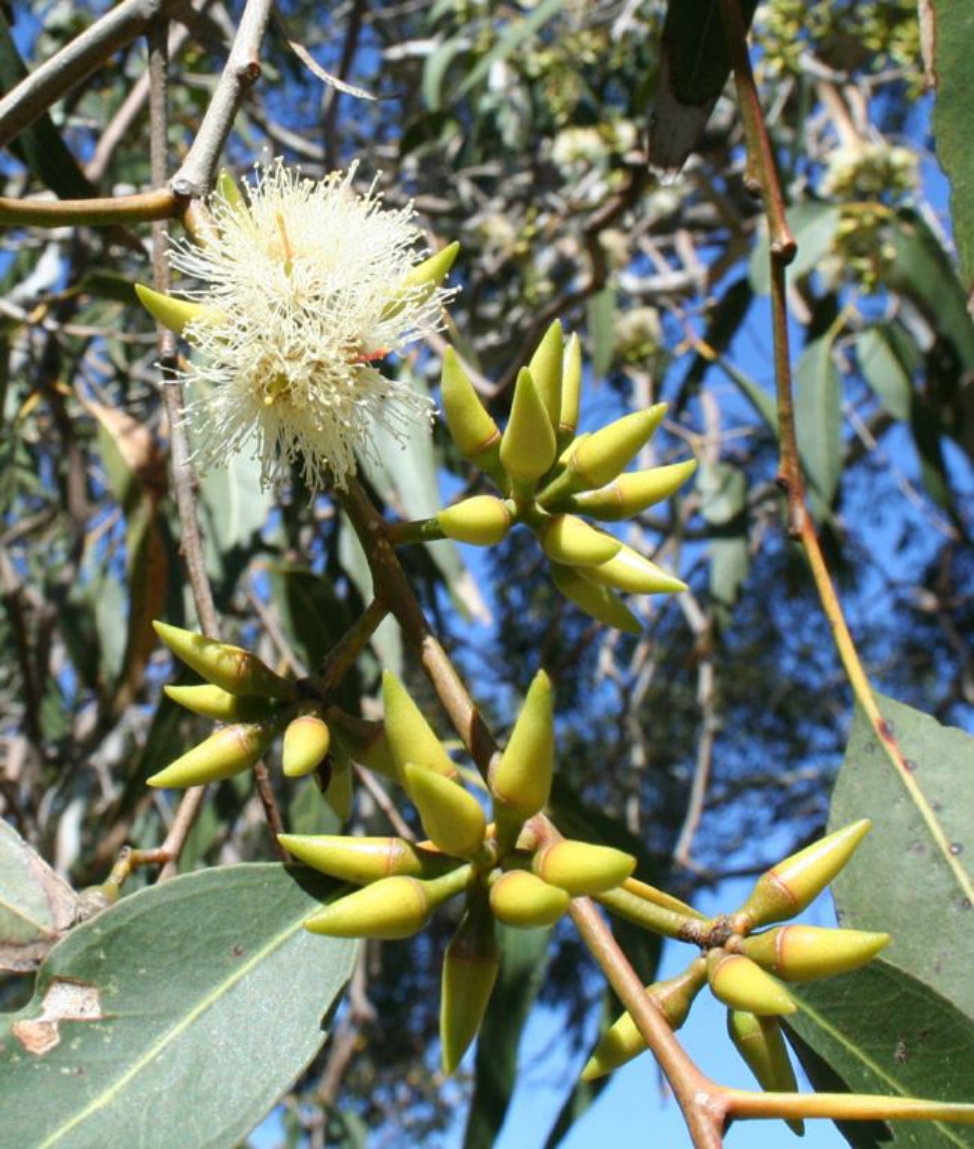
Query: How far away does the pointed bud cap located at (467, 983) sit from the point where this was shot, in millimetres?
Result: 167 millimetres
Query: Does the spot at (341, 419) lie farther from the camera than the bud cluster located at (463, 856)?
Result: yes
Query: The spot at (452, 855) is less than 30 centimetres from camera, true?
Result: yes
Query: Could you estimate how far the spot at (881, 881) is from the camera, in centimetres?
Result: 21.1 centimetres
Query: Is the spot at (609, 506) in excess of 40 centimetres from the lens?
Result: no
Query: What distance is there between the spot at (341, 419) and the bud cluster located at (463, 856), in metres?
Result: 0.064 metres
